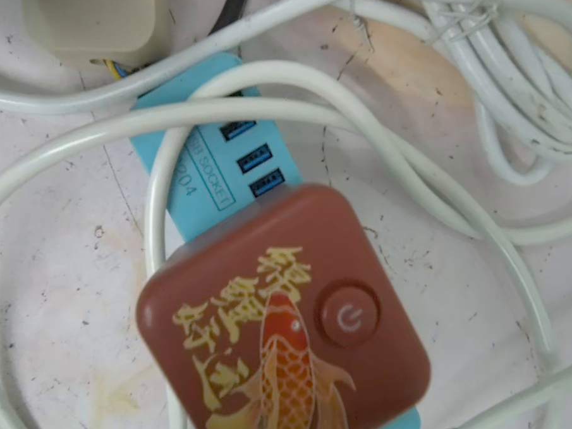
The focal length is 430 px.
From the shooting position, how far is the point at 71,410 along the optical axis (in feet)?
0.608

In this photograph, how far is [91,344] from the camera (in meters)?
0.184

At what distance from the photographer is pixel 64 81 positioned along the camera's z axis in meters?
0.173

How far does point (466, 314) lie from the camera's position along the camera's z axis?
0.204m

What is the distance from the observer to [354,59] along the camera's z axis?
0.186m

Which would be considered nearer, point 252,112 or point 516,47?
point 252,112

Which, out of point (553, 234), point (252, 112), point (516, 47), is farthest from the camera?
point (553, 234)

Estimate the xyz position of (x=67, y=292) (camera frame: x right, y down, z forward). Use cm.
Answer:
(-9.7, 3.2, 18.1)

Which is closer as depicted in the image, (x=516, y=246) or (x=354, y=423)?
(x=354, y=423)

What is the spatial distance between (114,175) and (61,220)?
0.096 ft

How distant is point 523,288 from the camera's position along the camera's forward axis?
0.192 metres

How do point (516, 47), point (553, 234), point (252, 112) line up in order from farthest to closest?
point (553, 234)
point (516, 47)
point (252, 112)

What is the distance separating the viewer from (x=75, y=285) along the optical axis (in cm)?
18.1

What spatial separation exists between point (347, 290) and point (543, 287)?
153mm

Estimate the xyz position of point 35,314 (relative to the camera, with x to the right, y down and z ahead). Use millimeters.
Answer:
(-112, 42, 180)

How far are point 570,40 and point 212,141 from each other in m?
0.164

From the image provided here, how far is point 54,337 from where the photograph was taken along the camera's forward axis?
182 millimetres

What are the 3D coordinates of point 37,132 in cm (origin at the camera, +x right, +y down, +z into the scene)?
(-10.6, -3.2, 17.4)

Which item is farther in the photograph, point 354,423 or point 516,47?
point 516,47

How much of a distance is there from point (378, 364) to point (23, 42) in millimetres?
178

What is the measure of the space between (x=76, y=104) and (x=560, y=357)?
0.779 ft

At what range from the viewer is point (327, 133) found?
188mm

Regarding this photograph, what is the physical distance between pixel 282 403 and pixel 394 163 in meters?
0.106
